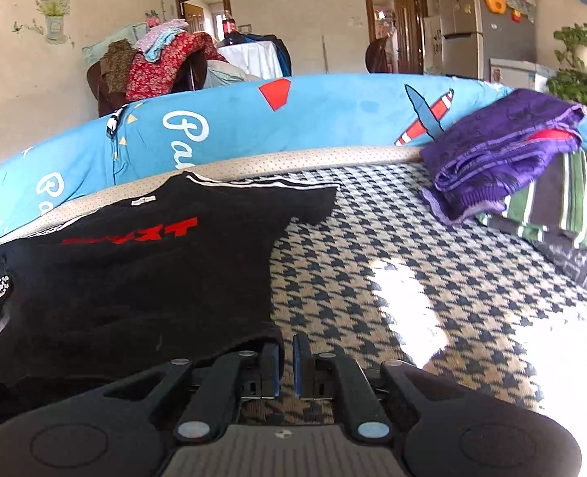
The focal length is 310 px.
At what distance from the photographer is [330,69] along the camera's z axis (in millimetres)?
3569

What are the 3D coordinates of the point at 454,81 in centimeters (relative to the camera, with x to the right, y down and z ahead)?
(35.8, -35.7, 54.8)

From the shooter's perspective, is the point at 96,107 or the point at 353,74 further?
the point at 96,107

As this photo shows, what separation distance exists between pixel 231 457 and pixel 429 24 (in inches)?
133.35

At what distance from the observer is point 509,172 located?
287 mm

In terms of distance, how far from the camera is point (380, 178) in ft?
1.543

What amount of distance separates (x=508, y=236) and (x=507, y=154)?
101 millimetres

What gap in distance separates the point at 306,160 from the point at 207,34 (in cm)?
103.4

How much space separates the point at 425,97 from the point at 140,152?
0.569 m

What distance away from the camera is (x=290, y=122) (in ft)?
1.732

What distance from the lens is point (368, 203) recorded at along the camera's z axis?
40.6cm

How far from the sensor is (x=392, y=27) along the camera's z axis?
10.878ft

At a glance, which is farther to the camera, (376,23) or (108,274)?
(376,23)

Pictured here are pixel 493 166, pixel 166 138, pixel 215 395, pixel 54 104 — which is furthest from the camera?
pixel 54 104

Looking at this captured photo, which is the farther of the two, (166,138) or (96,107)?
(96,107)

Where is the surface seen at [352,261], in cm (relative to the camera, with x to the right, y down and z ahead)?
(6.1, 2.3, 30.9)

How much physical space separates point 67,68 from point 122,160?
125.6cm

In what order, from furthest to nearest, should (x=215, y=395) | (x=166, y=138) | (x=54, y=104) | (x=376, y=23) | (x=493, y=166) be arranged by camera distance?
(x=376, y=23) → (x=54, y=104) → (x=166, y=138) → (x=493, y=166) → (x=215, y=395)

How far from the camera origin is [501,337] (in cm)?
19.8

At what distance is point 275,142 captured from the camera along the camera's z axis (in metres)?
0.532

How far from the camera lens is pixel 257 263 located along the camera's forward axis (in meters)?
0.306

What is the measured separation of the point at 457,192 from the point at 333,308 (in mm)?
209

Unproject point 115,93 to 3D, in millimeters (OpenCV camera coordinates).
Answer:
(-854, -732, 1193)
